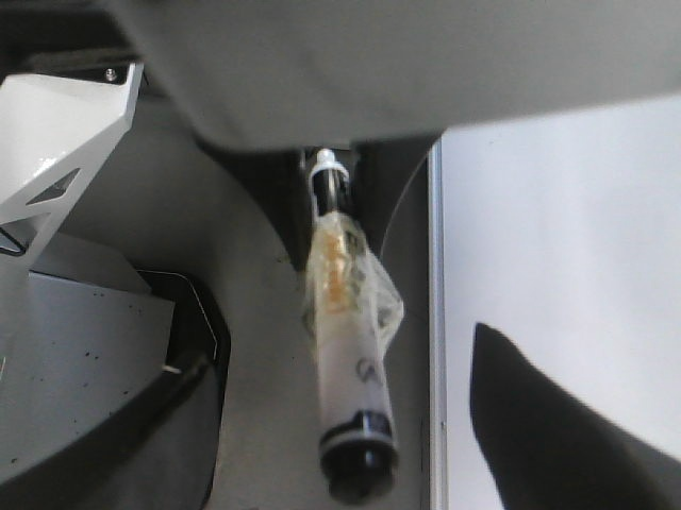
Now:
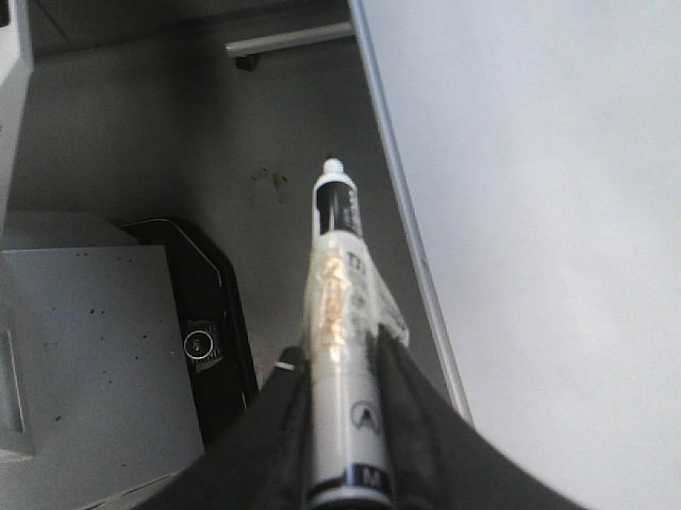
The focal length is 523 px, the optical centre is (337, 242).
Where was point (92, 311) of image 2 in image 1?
[87, 354]
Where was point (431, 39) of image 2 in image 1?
[506, 214]
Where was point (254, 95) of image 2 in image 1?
hidden
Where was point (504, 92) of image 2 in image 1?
[569, 290]
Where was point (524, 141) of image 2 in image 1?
[578, 344]
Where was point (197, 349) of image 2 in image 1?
hidden
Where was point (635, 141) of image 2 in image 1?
out of view
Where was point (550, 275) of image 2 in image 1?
hidden
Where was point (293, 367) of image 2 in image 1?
on the gripper
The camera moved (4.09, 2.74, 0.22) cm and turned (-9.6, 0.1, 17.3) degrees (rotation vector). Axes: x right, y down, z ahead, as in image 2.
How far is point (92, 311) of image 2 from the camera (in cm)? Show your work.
In image 1: (87, 354)
Lens distortion: small
Without the rotation = (87, 354) rotated by (9.6, -0.1, -17.3) degrees = (124, 333)
Shift in x = 124 - 92 = 32 px
Pixels from centre = 124 - 337 = -213 px
Depth = (focal length * move right - pixels from centre * move ahead) / shift = (523 * 4.09 - (-213) * 0.22) / 32 = (2139.07 - (-46.86)) / 32 = 2185.93 / 32 = 68.3 cm
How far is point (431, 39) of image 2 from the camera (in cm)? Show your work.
In image 1: (506, 214)
Lens distortion: small
Without the rotation = (506, 214) rotated by (9.6, -0.1, -17.3) degrees = (480, 75)
Shift in x = 480 - 431 = 49 px
Pixels from centre = 480 - 337 = 143 px
Depth = (focal length * move right - pixels from centre * move ahead) / shift = (523 * 4.09 - 143 * 0.22) / 49 = (2139.07 - 31.46) / 49 = 2107.61 / 49 = 43.0 cm
